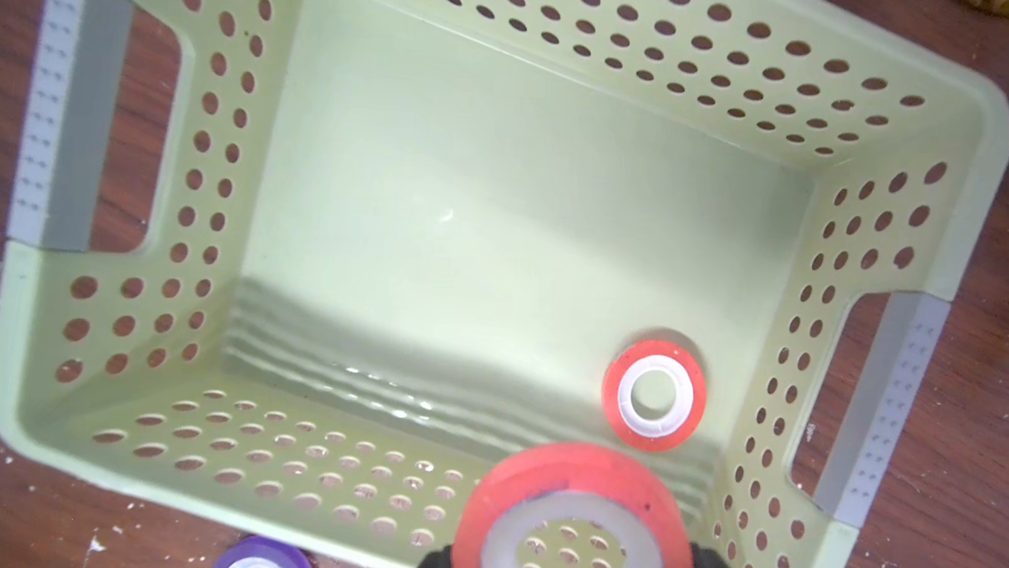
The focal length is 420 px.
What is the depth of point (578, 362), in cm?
23.1
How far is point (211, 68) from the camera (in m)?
0.17
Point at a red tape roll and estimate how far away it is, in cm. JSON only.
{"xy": [553, 471], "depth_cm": 8.3}
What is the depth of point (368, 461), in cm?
20.1
